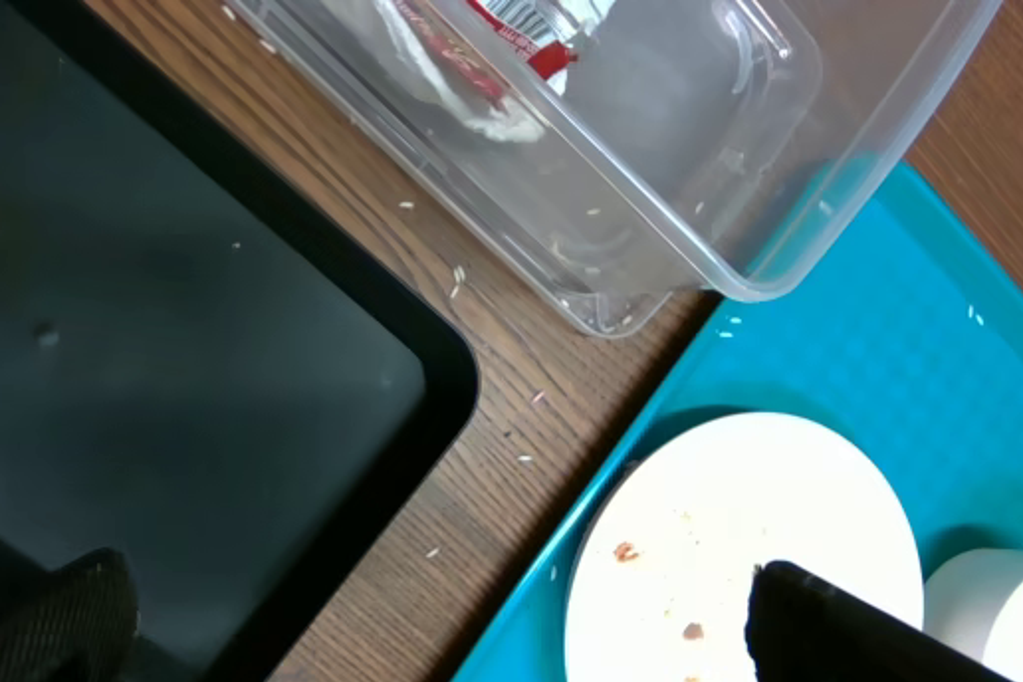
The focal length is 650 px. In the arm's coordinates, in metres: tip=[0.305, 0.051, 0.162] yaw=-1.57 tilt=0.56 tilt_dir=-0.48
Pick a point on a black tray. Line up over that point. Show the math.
Black tray: at (131, 369)
Spot straight below the gripper: (324, 454)
Offset right in the picture ≈ -0.071 m
Offset up in the picture ≈ 0.033 m
Picture right, in the arm's axes = (cos(yaw), sin(yaw)) = (cos(-1.57), sin(-1.57)) = (0.001, -1.000)
Picture up, in the arm's axes = (-sin(yaw), cos(yaw)) = (1.000, 0.001)
Move = offset right × picture right + offset up × picture up = -0.071 × (0.001, -1.000) + 0.033 × (1.000, 0.001) = (0.033, 0.071) m
Goal = tip + move = (0.305, 0.051) + (0.033, 0.071) = (0.338, 0.122) m
Distance to move = √(0.033² + 0.071²) = 0.078 m
Lined up to begin with (within 0.02 m)? 0.078 ≥ 0.02, so no
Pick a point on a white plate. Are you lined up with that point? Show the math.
White plate: at (762, 492)
Spot straight below the gripper: (324, 454)
Offset right in the picture ≈ 0.202 m
Offset up in the picture ≈ -0.021 m
Picture right, in the arm's axes = (cos(yaw), sin(yaw)) = (cos(-1.57), sin(-1.57)) = (0.001, -1.000)
Picture up, in the arm's axes = (-sin(yaw), cos(yaw)) = (1.000, 0.001)
Move = offset right × picture right + offset up × picture up = 0.202 × (0.001, -1.000) + (-0.021) × (1.000, 0.001) = (-0.021, -0.202) m
Goal = tip + move = (0.305, 0.051) + (-0.021, -0.202) = (0.284, -0.151) m
Distance to move = √((-0.021)² + (-0.202)²) = 0.203 m
Lined up (within 0.02 m)? 0.203 ≥ 0.02, so no
